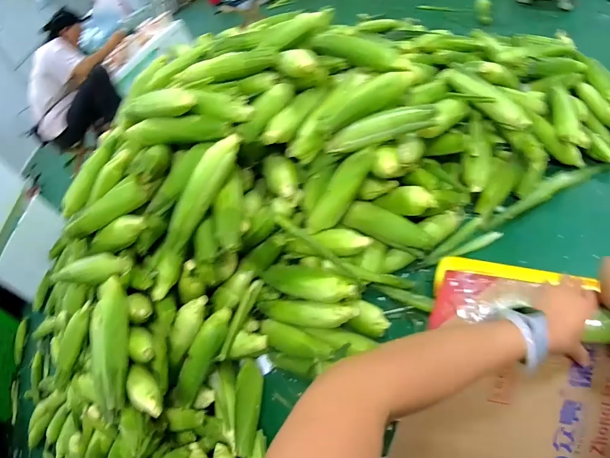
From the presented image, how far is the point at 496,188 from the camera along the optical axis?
73.9 cm

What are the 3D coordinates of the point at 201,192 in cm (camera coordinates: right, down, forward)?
(-18.3, -6.4, 63.9)

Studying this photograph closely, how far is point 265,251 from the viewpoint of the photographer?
75.2cm

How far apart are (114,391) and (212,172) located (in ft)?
1.352

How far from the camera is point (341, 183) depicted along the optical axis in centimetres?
69.0

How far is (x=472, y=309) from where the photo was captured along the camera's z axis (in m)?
0.482

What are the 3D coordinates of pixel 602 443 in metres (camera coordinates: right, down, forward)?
(0.350, 0.261, 0.290)

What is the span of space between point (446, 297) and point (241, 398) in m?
0.462

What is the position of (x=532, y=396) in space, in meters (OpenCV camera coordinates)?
(0.279, 0.210, 0.372)

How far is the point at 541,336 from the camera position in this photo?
0.309 metres

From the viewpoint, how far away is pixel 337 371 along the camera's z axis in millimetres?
294

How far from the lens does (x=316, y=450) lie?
0.683 feet

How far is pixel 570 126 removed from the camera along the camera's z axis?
2.249ft

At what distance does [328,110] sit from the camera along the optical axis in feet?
2.211

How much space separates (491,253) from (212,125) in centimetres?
61.2

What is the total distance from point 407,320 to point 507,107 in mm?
499

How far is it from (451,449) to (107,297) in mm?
611

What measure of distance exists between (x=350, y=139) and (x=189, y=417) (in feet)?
2.038
